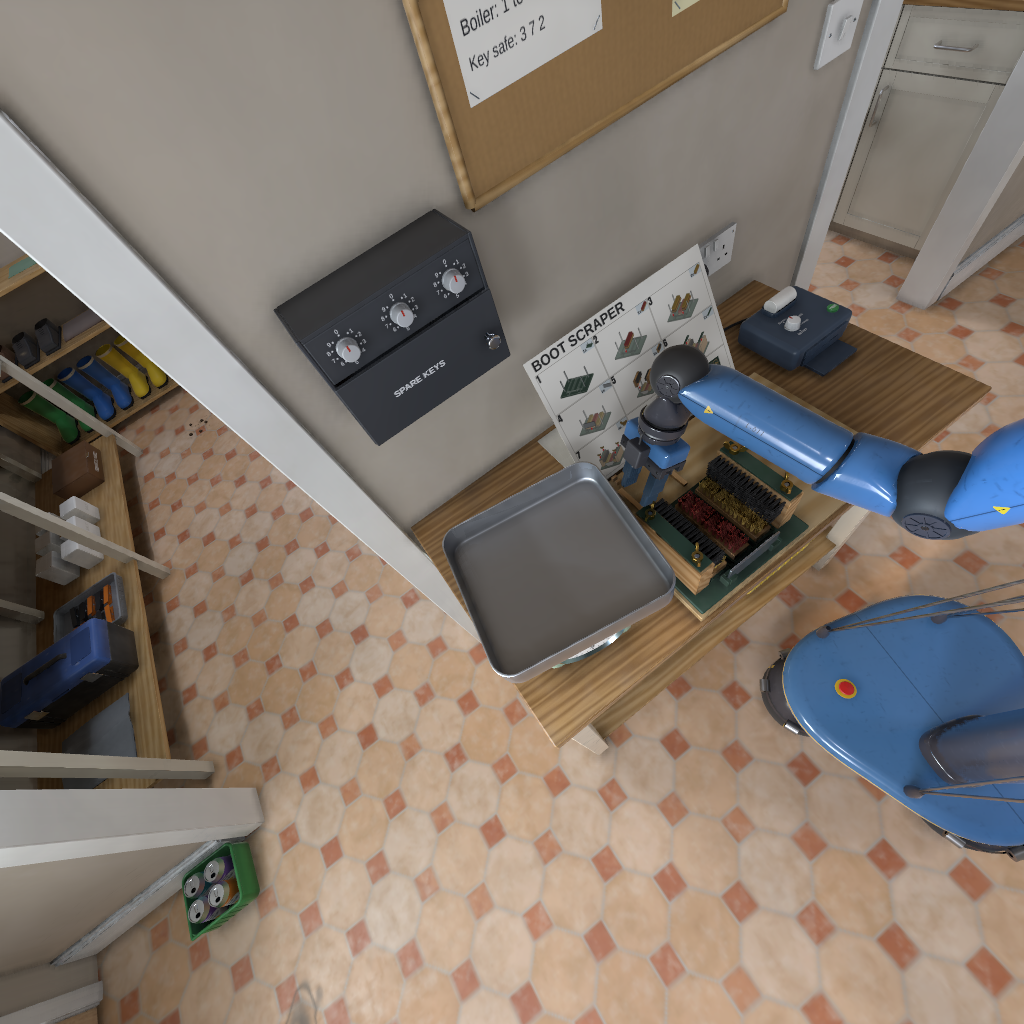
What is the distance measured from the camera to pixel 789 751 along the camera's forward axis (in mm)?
1383

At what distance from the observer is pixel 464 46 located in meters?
0.533

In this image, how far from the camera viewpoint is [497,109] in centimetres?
59.4

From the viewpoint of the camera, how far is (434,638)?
183.1 centimetres

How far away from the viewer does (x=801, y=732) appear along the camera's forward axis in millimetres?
1289

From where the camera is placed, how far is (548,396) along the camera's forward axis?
34.62 inches

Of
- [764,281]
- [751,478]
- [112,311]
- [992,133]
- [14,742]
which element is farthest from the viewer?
[14,742]

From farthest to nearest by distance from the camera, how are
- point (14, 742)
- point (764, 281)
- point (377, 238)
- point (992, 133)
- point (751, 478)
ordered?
point (14, 742)
point (992, 133)
point (764, 281)
point (751, 478)
point (377, 238)

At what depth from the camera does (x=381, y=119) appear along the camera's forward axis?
1.785ft

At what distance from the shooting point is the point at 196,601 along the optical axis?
2217mm

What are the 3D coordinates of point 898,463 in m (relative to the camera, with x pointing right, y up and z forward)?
(0.431, 0.054, 0.518)

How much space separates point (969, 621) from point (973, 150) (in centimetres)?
163.3

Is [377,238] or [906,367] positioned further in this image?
[906,367]

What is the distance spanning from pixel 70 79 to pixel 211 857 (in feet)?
6.580

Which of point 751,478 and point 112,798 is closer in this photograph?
point 751,478

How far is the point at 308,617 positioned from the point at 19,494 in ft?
6.521

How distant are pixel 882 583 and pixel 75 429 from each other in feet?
14.435

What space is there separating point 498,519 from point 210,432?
282.1 cm

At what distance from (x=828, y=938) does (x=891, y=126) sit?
2874mm

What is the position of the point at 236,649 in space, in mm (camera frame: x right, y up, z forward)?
(-1202, -600, 2029)

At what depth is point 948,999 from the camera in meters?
1.081

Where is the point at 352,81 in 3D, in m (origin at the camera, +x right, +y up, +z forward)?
(-0.174, 0.470, 0.508)

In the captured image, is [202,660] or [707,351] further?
[202,660]
